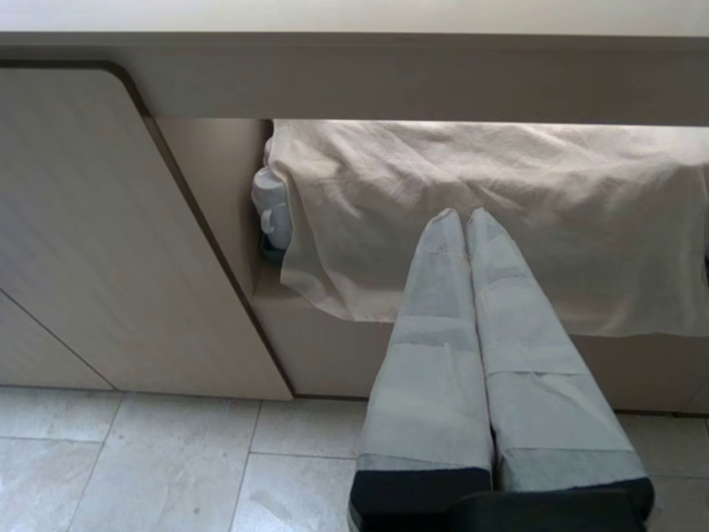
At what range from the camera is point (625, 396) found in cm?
104.3

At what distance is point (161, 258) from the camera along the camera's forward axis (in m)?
0.82

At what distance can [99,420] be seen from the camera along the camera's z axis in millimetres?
1292

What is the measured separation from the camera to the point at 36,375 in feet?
4.19

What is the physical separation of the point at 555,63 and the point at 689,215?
40.7cm

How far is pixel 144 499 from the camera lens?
1182 mm

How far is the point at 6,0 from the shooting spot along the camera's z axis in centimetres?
58.9

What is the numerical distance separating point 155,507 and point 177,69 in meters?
0.95

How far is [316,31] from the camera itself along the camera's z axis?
0.49 meters

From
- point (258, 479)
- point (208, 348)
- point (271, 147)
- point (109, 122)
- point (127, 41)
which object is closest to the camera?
point (127, 41)

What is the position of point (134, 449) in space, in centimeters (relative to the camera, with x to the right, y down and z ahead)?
(-47.3, 39.9, 124.3)

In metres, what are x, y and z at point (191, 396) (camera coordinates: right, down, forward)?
(-0.366, 0.297, 1.289)

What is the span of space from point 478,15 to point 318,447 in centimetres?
95.3

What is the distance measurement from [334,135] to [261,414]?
68.7cm

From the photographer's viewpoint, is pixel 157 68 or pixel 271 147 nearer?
pixel 157 68

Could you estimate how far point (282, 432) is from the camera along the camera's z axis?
121.0cm

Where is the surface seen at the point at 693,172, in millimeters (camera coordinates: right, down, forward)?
(471, -130, 702)

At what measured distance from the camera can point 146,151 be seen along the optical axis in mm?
643

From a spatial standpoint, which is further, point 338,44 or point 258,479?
point 258,479

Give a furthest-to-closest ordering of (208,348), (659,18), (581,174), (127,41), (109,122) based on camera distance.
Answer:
(208,348)
(581,174)
(109,122)
(127,41)
(659,18)

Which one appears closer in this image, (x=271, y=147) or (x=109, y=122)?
(x=109, y=122)

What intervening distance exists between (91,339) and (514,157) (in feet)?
2.76
